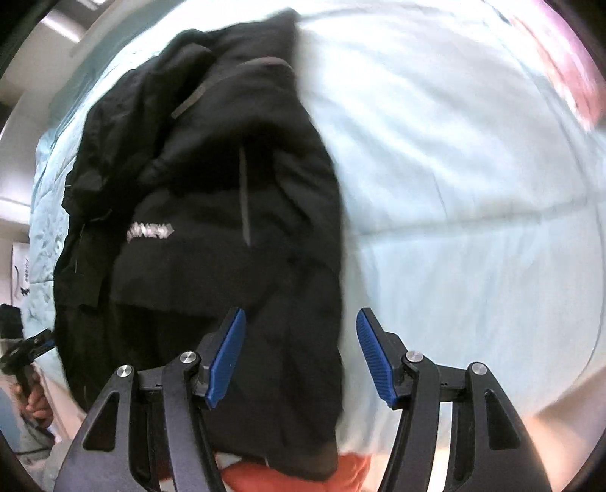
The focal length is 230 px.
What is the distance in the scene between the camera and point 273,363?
0.166 m

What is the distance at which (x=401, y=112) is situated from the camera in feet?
0.570

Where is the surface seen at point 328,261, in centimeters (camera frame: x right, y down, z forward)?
(1.9, 0.6, 16.8)

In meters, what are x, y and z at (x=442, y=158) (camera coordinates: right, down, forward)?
(0.122, -0.082, 0.164)

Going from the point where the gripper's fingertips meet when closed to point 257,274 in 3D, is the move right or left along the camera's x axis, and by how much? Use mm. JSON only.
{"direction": "left", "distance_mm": 36}

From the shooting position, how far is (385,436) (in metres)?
0.147

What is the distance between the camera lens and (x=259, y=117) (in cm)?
15.7

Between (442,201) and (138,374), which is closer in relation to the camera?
(138,374)

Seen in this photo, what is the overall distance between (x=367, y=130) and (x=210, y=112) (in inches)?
5.54

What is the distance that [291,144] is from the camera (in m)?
0.166

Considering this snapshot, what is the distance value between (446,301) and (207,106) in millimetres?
263

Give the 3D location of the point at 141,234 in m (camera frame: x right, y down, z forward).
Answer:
(-0.145, -0.017, 0.176)

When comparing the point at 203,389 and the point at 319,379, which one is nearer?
the point at 203,389

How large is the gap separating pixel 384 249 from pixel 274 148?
0.119 metres

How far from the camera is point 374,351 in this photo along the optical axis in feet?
0.286

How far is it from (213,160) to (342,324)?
171mm

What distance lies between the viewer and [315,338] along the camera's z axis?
0.163 metres

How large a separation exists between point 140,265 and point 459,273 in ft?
0.891

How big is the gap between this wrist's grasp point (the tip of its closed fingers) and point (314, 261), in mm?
52

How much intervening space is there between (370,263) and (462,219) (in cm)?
9.0

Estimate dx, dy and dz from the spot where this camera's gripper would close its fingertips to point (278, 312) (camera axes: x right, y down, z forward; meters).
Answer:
(-0.019, 0.008, 0.045)

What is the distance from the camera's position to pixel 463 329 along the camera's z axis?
152 millimetres

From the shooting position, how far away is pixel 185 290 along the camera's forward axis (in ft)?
0.578

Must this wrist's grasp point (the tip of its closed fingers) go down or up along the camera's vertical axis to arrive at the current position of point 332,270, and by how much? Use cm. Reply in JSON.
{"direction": "up", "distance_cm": 2.4}

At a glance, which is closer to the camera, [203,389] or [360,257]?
[203,389]
